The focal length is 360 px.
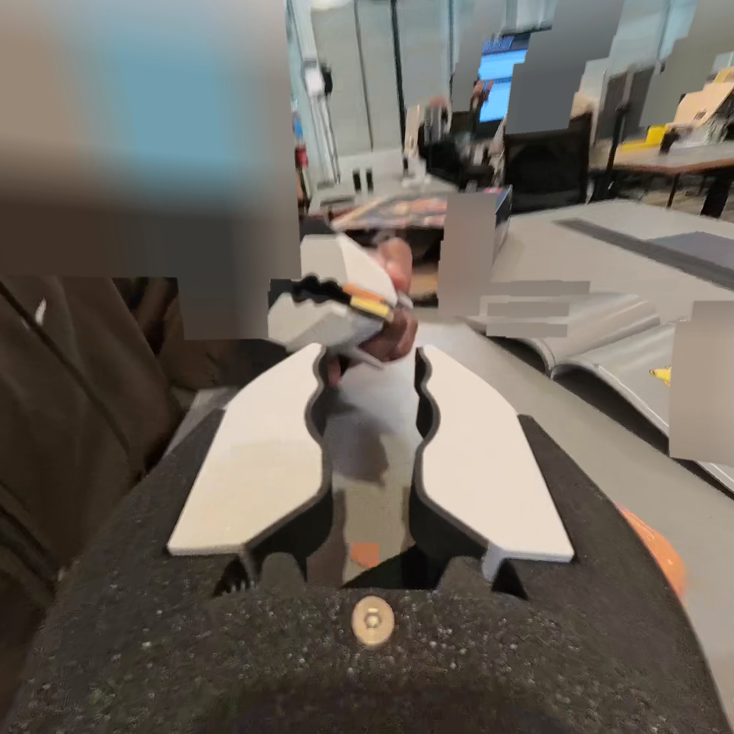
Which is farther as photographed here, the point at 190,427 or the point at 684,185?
the point at 684,185

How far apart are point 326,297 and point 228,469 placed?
0.410 ft

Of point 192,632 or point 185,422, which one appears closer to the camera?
point 192,632

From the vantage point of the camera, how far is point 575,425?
25.0 centimetres

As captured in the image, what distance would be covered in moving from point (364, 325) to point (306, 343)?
0.036 m

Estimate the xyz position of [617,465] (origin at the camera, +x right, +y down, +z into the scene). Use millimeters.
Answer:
(155, 61, 218)

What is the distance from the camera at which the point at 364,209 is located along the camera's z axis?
661 millimetres

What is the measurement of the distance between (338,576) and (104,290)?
258 millimetres

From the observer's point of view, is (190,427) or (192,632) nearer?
(192,632)

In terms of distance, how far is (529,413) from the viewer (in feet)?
0.873

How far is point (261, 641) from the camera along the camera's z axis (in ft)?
0.155

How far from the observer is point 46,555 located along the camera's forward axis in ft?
0.624

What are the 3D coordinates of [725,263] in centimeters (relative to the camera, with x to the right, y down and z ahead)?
(44.1, -12.8, 43.2)

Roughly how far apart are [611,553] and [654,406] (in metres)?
0.220

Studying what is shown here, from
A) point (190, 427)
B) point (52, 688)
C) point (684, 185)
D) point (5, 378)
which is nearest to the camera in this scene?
point (52, 688)

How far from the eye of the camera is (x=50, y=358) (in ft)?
0.698

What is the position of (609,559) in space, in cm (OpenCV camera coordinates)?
(4.2, 3.4, 6.1)

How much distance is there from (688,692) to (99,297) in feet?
1.099

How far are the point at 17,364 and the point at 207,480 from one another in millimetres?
194

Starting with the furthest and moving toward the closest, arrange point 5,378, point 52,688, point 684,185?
point 684,185 → point 5,378 → point 52,688

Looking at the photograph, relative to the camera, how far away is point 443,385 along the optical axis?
0.105m

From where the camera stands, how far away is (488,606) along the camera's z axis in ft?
0.167

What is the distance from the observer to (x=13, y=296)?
194 millimetres
